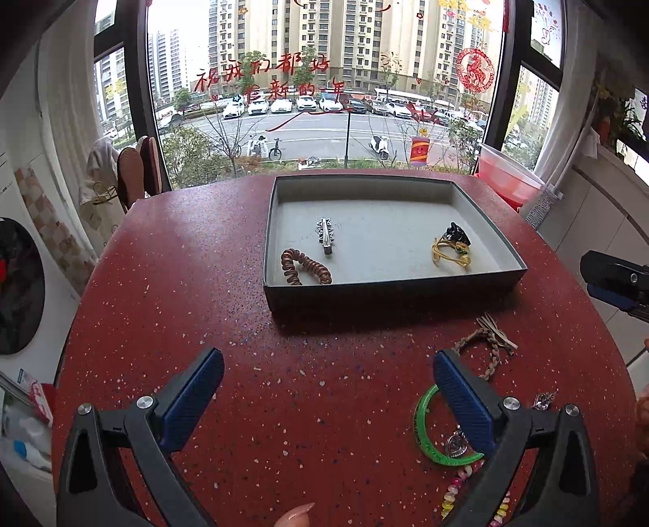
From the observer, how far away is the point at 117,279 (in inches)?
9.40

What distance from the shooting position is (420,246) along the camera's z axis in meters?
0.292

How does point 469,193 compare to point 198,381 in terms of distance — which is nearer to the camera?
point 198,381

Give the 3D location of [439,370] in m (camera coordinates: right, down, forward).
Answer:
(0.051, 0.043, 0.101)

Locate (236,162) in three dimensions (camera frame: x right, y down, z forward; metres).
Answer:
(-0.429, -0.542, 1.041)

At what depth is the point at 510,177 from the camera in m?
0.798

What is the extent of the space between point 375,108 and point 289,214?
3.070 ft

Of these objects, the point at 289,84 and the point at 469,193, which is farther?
the point at 289,84

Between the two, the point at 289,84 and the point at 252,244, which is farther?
the point at 289,84

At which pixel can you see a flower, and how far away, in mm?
[448, 251], 287 mm

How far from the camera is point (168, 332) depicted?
200 mm

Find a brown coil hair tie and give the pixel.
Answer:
(307, 264)

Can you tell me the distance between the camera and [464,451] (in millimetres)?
133

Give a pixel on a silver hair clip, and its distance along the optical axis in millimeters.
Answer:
(325, 236), 281 millimeters

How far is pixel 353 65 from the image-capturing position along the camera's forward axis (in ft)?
2.508

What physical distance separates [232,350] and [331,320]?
9.1 centimetres

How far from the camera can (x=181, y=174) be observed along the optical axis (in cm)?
102.6

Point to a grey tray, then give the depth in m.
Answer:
[385,240], 0.295 m

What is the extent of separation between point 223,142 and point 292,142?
0.321m

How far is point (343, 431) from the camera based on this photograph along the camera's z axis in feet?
0.506

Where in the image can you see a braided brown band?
[489, 352]

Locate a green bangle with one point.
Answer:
(424, 439)

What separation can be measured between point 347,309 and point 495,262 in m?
0.221
